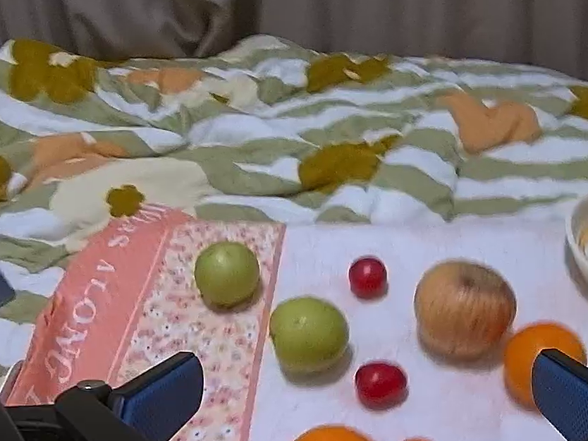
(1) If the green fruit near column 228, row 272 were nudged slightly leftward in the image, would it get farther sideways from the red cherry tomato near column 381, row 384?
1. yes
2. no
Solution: 1
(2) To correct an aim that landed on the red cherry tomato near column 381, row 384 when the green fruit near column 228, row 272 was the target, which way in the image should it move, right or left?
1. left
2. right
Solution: 1
